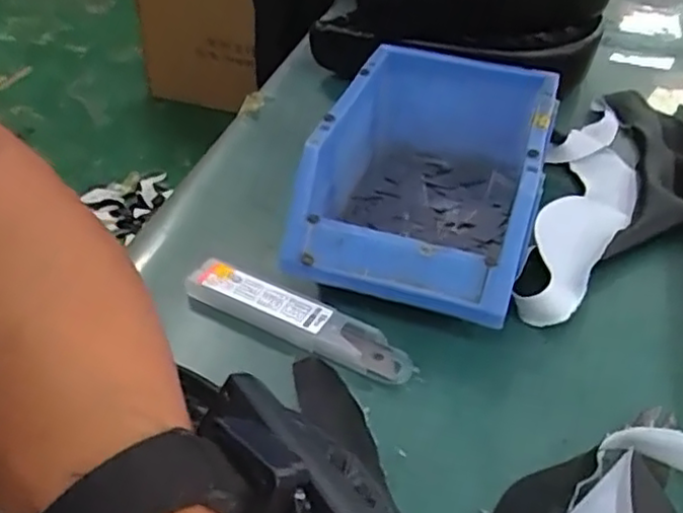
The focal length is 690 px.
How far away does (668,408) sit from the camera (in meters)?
0.321

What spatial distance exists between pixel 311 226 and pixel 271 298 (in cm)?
4.3

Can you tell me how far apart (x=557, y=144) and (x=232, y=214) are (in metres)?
0.229

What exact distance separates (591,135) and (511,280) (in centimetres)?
22.7

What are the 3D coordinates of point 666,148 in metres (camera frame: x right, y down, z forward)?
(0.232, -0.077, 0.495)

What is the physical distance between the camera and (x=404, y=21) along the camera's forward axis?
1.757ft

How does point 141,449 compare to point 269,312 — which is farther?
point 269,312

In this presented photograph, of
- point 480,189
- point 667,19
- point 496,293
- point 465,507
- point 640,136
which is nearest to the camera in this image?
point 465,507

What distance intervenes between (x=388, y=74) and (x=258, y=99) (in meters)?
0.128

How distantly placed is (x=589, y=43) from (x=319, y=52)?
214 mm

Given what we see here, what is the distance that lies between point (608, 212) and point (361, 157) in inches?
6.32

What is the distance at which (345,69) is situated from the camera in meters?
0.572

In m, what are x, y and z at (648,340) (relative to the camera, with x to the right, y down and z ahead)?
(0.157, 0.043, 0.356)

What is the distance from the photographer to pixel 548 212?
425 mm

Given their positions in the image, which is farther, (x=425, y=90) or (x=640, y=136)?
(x=640, y=136)

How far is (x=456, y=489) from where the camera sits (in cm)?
29.6

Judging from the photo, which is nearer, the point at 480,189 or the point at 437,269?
the point at 437,269

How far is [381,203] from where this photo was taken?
1.442 ft

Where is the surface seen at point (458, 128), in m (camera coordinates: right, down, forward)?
(0.080, -0.088, 0.474)

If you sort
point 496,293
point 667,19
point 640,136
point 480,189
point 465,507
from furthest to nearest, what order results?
point 667,19, point 640,136, point 480,189, point 496,293, point 465,507

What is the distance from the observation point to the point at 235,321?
14.44 inches

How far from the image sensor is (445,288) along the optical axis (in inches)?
13.52

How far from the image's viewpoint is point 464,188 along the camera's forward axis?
459mm
